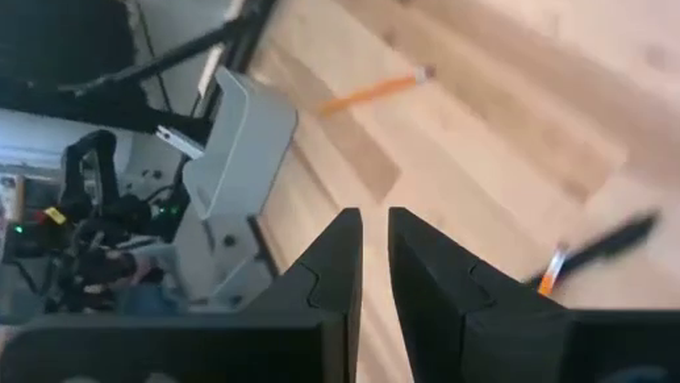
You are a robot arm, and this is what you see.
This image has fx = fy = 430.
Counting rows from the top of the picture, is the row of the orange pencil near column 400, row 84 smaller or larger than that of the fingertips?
Smaller.

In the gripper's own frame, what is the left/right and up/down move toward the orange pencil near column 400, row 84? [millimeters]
59 mm to the right, 38 mm down.

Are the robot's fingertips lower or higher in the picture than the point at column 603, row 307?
Higher.

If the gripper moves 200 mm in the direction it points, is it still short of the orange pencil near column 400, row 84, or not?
Yes.

